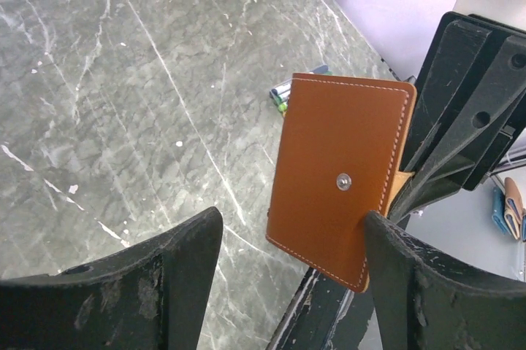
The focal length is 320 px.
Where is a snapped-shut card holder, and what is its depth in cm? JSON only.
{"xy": [338, 181], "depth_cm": 16.4}
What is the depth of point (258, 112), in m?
0.445
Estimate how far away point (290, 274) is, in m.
0.394
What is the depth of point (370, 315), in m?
0.442
